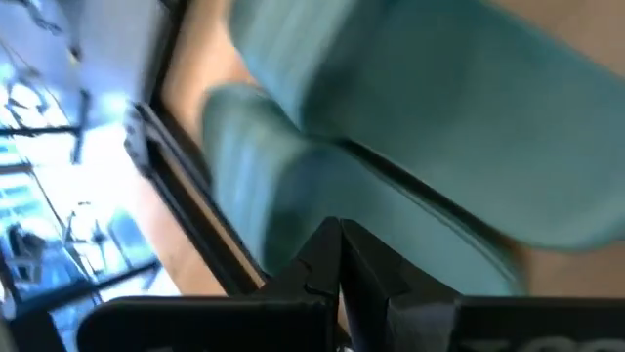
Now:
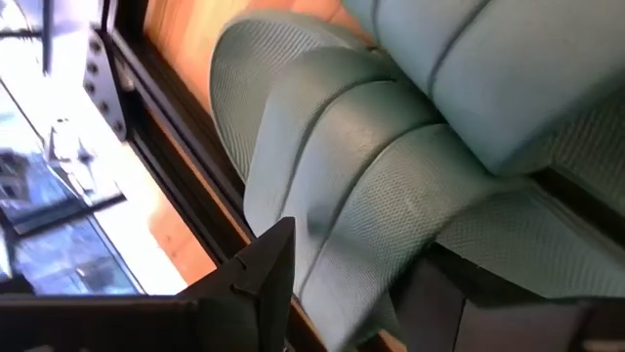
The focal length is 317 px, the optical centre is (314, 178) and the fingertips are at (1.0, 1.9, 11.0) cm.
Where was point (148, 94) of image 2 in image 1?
[164, 141]
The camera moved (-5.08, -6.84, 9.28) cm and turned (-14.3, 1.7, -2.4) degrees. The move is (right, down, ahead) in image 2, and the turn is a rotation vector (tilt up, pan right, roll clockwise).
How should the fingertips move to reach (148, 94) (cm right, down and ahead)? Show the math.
Same point in image 1: (164, 141)
Lens distortion: small
Corrected for the turn = (164, 141) rotated by (14.3, -1.7, 2.4) degrees = (145, 48)
Shift in y = 48 - 94 = -46 px
Pixels from centre = 48 - 178 = -130 px
Depth = (focal length * move down - pixels from centre * move ahead) / shift = (317 * (-6.84) - (-130) * 9.28) / (-46) = (-2168.28 - (-1206.4)) / (-46) = -961.88 / (-46) = 20.9 cm
Right of the camera = (x - centre x) * depth / focal length = (148 - 314) * 20.9 / 317 = -10.9 cm
Down from the camera = (y - centre y) * depth / focal length = (94 - 178) * 20.9 / 317 = -5.5 cm
Offset = (right, down, depth) - fingertips = (-10.9, -5.5, 20.9) - (1.0, 1.9, 11.0) = (-11.9, -7.4, 9.9) cm
Between the fingers? no
